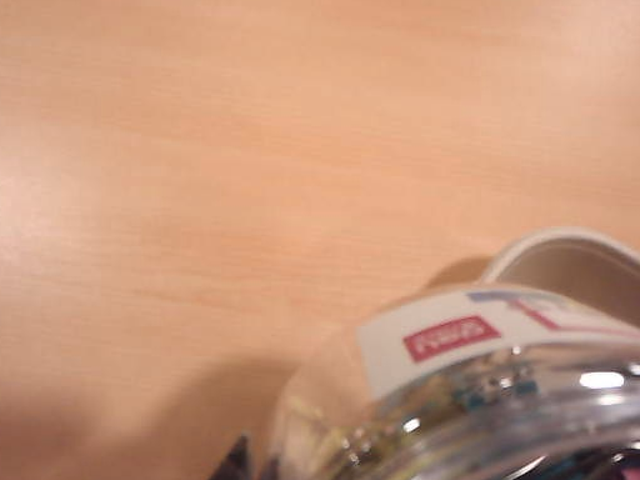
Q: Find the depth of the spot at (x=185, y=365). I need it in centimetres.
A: 25.1 centimetres or so.
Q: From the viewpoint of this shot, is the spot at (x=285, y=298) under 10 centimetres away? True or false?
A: False.
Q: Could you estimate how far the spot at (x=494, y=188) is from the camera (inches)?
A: I'd estimate 11.3 inches.
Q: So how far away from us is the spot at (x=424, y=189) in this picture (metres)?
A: That's 0.285 metres.
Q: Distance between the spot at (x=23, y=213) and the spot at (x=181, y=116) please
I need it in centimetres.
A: About 8.9 centimetres apart.
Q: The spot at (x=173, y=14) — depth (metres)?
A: Maybe 0.308 metres.
